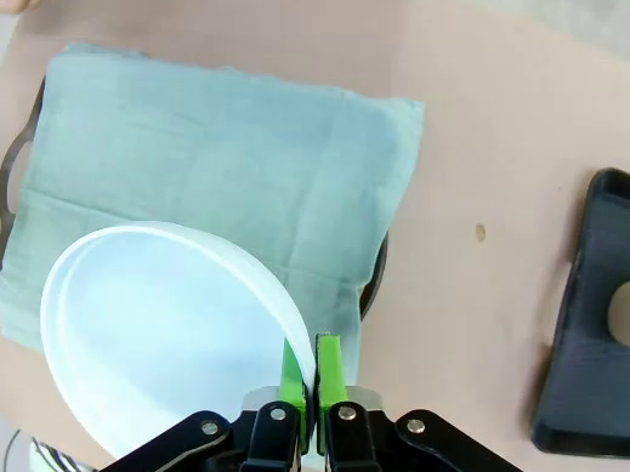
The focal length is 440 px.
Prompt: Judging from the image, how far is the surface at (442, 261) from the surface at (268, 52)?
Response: 266 mm

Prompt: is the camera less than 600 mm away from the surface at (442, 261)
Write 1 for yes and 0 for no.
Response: 1

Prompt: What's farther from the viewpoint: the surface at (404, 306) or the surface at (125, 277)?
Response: The more distant is the surface at (404, 306).

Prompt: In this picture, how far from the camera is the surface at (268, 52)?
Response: Approximately 416 mm.

